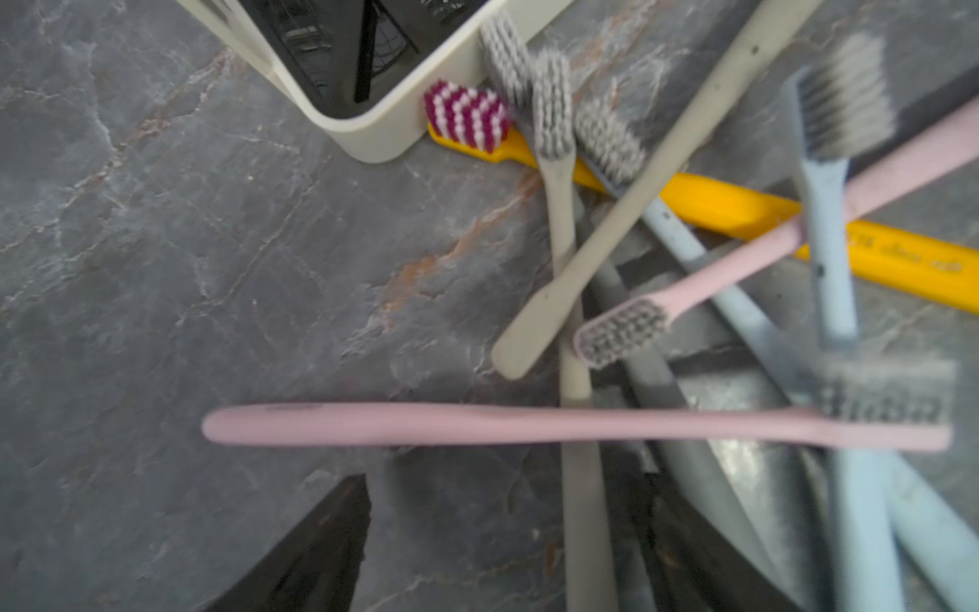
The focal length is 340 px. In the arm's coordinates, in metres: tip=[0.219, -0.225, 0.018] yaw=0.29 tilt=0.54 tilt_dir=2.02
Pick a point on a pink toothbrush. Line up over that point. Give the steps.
Pink toothbrush: at (263, 424)
Spot straight below the gripper: (496, 485)
Offset right in the image ≈ -0.072 m
Offset up in the image ≈ 0.015 m
Image right, in the arm's axes = (cos(yaw), sin(yaw)) = (cos(0.29), sin(0.29)) = (0.958, 0.286)
Image up, in the arm's axes = (-sin(yaw), cos(yaw)) = (-0.286, 0.958)
Move = offset right * image right + offset up * image up = -0.072 * (0.958, 0.286) + 0.015 * (-0.286, 0.958) = (-0.073, -0.006) m
Goal = tip + move = (0.219, -0.225) + (-0.073, -0.006) = (0.146, -0.231) m
Distance to move = sqrt((-0.073)^2 + (-0.006)^2) = 0.073 m
Already lined up (within 0.02 m)? 0.073 >= 0.02, so no
